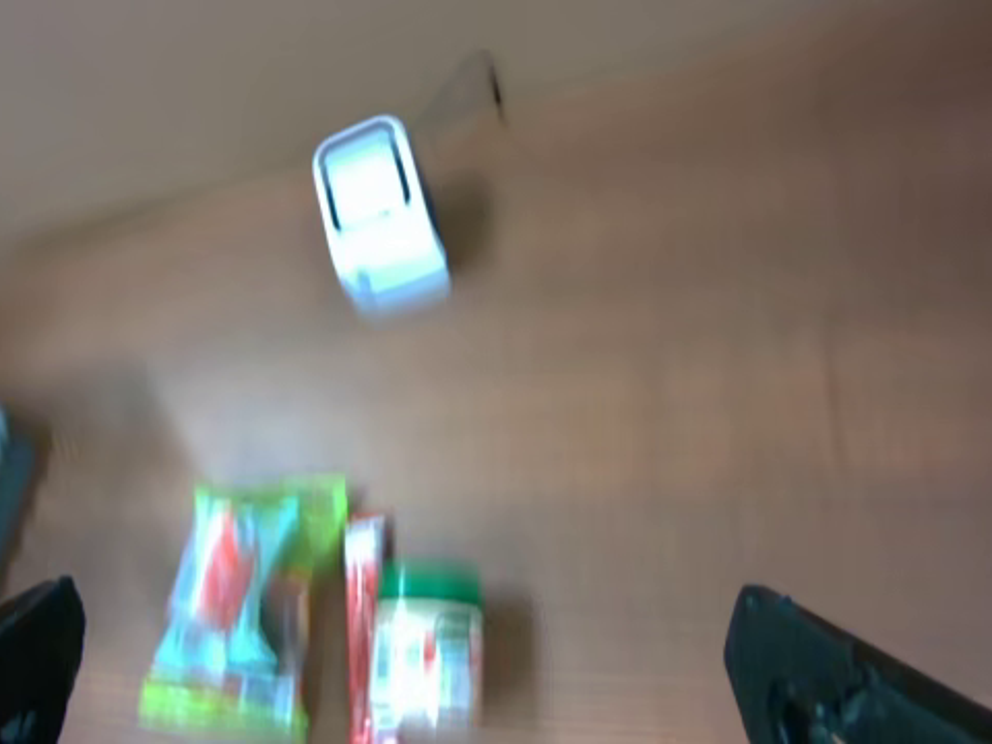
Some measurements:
Question: If a vertical crop line were drawn between the jar and the green packet at (220, 689), which side, right or left, should you keep to retain the green packet at (220, 689)?
Answer: left

Question: Which way should a wrist camera swing, right or left, to re-center its view from the jar to the green packet at (220, 689)?
Answer: left

